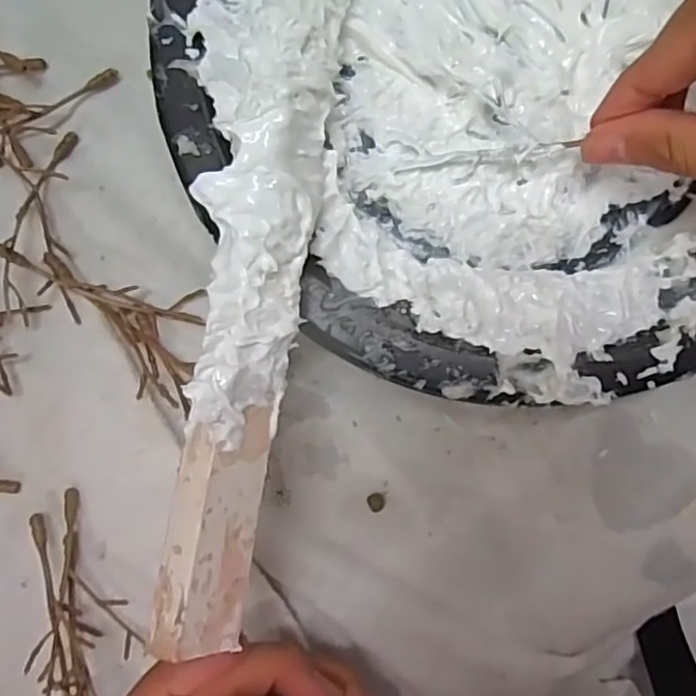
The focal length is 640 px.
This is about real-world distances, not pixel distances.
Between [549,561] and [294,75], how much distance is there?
0.693 ft

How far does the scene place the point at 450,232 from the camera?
0.237 meters

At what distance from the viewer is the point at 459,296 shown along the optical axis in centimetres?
22.1

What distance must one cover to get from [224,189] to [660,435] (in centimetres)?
19.7

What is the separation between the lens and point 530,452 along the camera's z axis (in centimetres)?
26.2

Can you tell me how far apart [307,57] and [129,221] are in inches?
4.34

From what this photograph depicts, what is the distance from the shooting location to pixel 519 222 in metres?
0.235

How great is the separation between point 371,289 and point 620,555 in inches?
5.90

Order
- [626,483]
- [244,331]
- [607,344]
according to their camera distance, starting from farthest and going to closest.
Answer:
[626,483] > [607,344] > [244,331]

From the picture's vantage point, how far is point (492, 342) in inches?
8.75

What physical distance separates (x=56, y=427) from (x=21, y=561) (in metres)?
0.058

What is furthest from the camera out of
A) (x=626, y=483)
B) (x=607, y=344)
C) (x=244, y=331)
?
(x=626, y=483)

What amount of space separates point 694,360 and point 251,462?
154 mm

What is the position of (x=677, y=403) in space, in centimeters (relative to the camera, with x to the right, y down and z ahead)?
(13.6, 2.2, 26.1)

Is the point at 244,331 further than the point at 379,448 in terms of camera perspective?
No

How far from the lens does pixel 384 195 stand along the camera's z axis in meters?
0.239

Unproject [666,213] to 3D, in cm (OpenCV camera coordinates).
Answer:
(12.0, -5.1, 23.2)

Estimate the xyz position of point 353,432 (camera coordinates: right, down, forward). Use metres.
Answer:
(0.003, 0.033, 0.267)

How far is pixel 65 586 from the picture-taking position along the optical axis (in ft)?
0.899

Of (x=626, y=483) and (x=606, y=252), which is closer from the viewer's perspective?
(x=606, y=252)

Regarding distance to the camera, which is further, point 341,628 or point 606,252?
point 341,628

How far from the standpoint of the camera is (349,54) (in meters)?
0.236

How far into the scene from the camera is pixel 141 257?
0.271 meters
